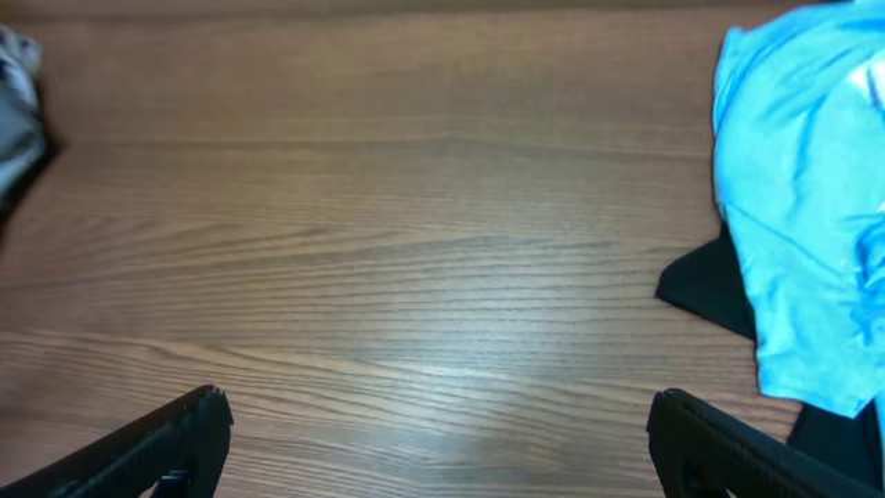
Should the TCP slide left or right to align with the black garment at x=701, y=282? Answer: right
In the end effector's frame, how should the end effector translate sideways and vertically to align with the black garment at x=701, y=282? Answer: 215 millimeters right / 108 millimeters down
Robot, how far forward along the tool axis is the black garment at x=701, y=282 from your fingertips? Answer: 252 millimeters
